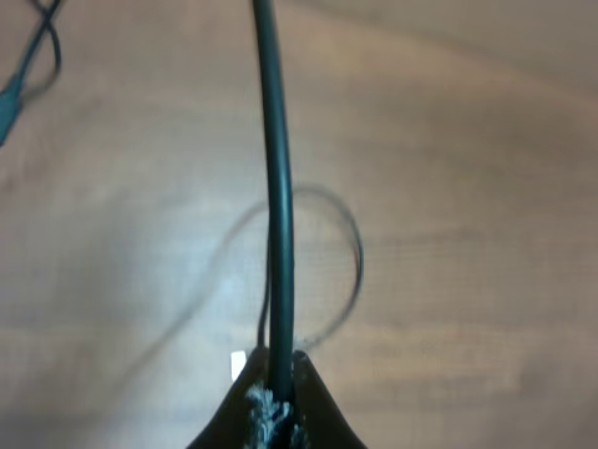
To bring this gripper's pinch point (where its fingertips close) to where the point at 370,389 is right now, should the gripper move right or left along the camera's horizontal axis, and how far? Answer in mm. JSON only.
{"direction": "right", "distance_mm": 79}

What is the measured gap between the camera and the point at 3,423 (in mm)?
301

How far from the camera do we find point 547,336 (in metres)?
0.533

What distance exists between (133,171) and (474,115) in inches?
17.34

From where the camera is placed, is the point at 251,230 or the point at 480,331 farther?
the point at 480,331

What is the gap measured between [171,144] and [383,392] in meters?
0.335

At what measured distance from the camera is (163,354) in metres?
0.354

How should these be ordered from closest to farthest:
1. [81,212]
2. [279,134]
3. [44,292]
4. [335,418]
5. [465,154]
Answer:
[335,418], [279,134], [44,292], [81,212], [465,154]

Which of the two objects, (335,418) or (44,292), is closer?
(335,418)

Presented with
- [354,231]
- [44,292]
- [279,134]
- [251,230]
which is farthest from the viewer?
[354,231]

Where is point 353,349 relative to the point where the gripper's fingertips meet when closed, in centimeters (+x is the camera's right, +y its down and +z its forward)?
(6.1, 9.7, 33.0)

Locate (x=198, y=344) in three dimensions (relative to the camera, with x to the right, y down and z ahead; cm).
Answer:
(-9.2, 11.0, 36.7)

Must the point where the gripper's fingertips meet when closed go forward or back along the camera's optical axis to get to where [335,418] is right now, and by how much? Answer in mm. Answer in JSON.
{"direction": "back", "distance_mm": 32}

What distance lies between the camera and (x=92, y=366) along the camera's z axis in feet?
1.086

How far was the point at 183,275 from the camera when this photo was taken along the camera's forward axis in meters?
0.372

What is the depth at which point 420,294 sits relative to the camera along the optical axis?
46.9 cm

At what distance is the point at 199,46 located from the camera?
1.372 ft

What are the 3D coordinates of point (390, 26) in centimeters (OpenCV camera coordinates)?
(11.5, -24.9, 51.2)

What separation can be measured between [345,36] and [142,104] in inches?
10.22

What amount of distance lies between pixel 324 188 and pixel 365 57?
182mm

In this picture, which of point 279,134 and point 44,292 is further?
point 44,292

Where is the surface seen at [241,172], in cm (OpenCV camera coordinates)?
(-5.9, -5.3, 41.1)

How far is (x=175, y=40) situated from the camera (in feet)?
1.342

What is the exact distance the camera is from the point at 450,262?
0.494 m

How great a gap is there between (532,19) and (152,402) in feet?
2.244

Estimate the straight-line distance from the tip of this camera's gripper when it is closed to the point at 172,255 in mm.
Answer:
299

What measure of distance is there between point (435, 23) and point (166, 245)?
1.426 ft
